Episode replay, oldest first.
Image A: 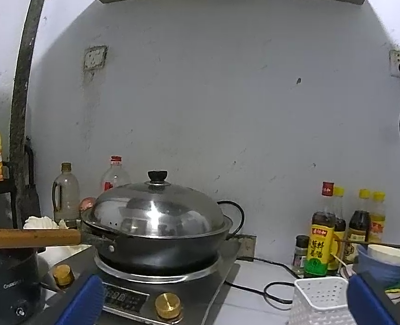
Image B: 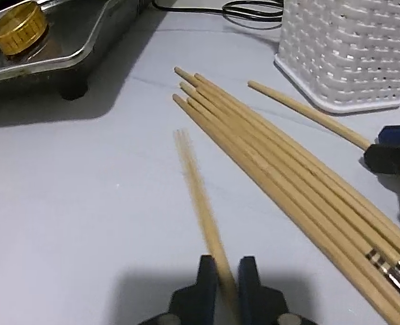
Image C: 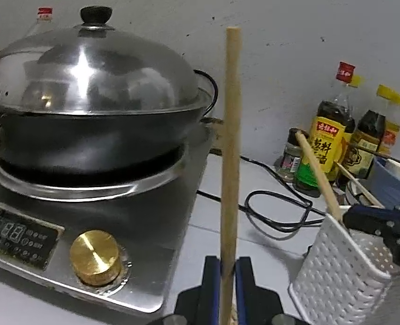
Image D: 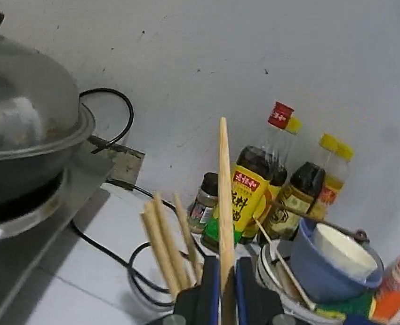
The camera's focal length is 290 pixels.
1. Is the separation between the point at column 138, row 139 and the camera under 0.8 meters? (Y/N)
Y
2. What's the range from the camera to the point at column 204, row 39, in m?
0.476 meters
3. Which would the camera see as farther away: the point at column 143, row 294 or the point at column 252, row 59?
The point at column 252, row 59
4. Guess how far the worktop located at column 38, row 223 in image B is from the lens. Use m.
0.150 meters
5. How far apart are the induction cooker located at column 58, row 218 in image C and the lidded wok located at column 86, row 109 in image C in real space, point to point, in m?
0.103 meters
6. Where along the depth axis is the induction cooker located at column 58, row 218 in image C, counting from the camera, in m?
0.244 meters
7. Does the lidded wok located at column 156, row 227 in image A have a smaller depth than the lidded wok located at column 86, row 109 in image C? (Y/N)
N
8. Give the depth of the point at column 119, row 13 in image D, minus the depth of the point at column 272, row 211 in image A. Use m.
-0.353 meters
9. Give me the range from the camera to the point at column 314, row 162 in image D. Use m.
0.494 meters
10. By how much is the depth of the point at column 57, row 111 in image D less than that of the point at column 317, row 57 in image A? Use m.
0.500 meters
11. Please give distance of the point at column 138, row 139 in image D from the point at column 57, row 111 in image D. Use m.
0.276 meters
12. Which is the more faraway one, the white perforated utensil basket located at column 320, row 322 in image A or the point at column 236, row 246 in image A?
The point at column 236, row 246 in image A
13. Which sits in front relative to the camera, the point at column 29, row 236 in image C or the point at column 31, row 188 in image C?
The point at column 29, row 236 in image C
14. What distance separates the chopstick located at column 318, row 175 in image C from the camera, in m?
0.248 meters
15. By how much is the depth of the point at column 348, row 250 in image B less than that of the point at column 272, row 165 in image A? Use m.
0.686 meters
